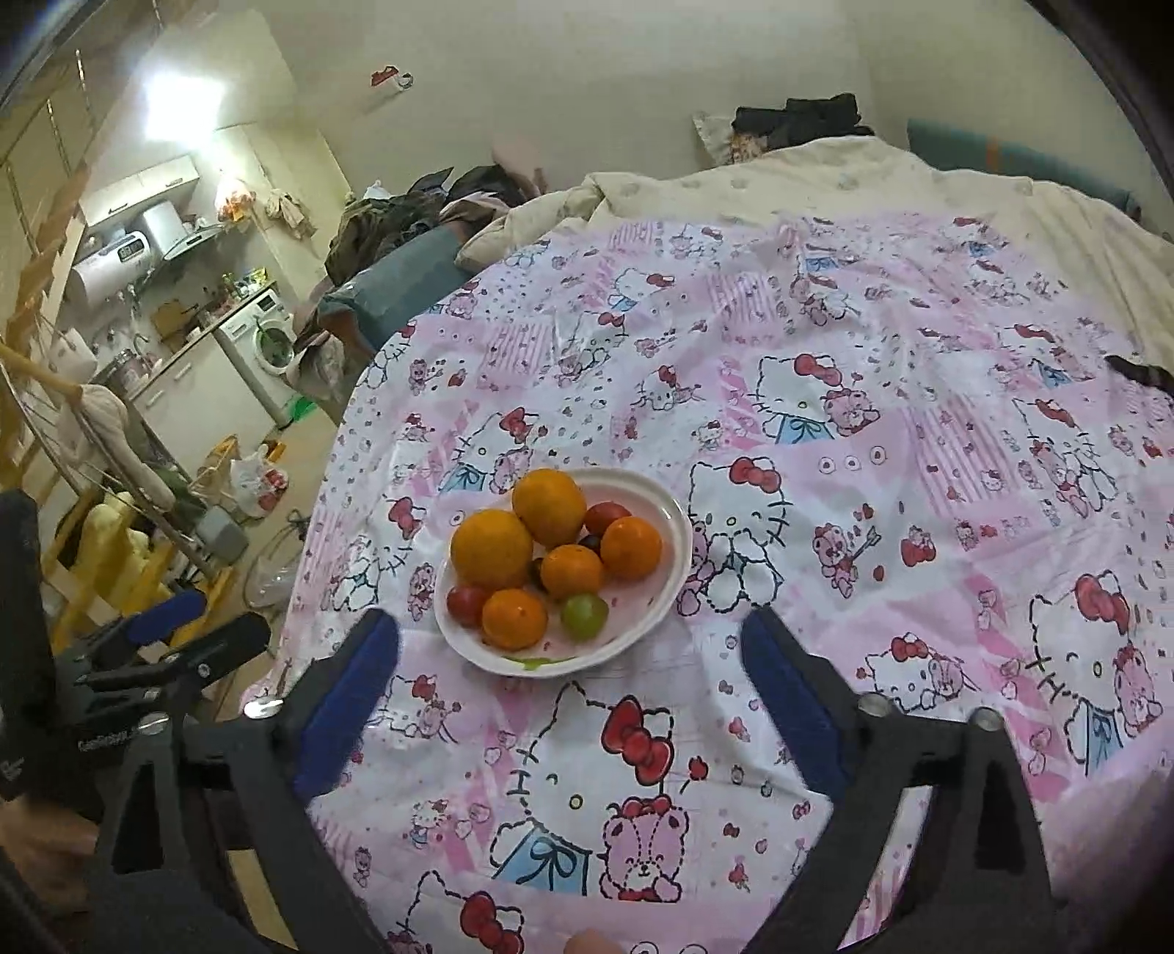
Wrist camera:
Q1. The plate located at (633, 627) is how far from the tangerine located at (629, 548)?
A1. Best guess: 0.056 metres.

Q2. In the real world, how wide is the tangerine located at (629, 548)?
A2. I'd say 0.043 metres.

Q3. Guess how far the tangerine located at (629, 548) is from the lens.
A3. I'd estimate 0.303 metres.

